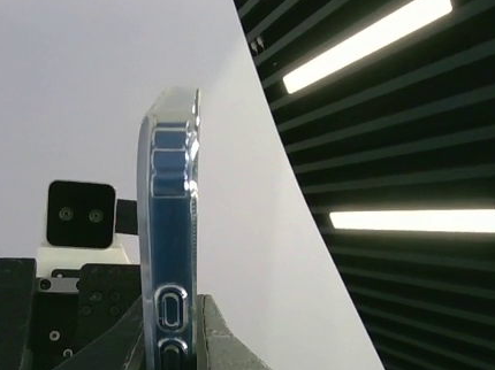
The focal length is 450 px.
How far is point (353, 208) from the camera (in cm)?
285.6
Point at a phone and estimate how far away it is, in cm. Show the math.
Location: (169, 129)
Edges: (143, 303), (196, 303)
Size in pixels = 196 − 143 = 53 px
Actual size ≈ 1.0 cm
Distance from the camera = focal length × actual size / size in pixels = 450 × 1.0 / 53 = 8.5 cm
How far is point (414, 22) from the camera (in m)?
1.895
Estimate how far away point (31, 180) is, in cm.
75.9
